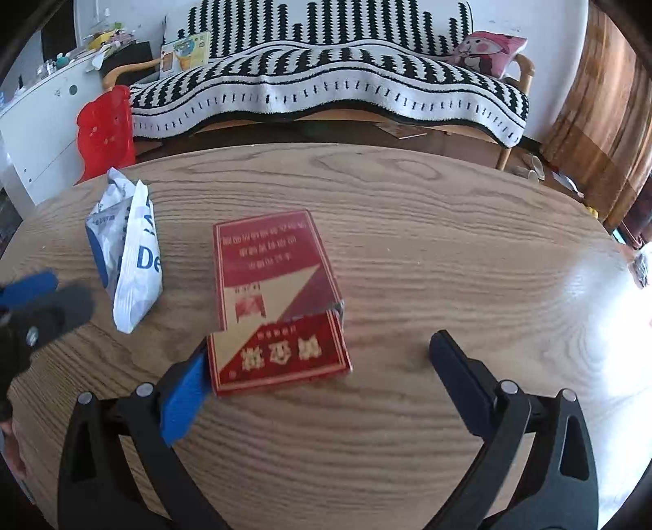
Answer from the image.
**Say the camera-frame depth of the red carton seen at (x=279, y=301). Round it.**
Close to 10 centimeters.

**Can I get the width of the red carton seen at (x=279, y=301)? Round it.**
Around 5 centimeters, I'd say.

